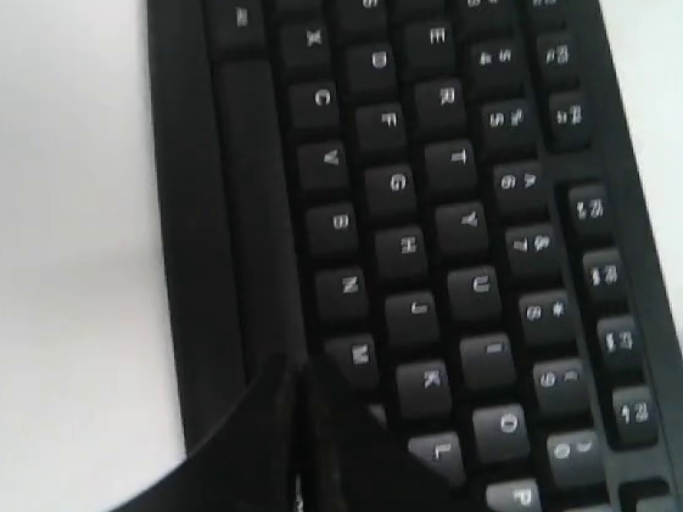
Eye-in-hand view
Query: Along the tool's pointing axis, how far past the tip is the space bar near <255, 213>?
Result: 6.8 cm.
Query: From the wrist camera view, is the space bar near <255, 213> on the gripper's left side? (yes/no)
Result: Yes.
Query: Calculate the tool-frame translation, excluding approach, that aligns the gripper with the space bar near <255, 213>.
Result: 1.2 cm to the left; 2.6 cm up.
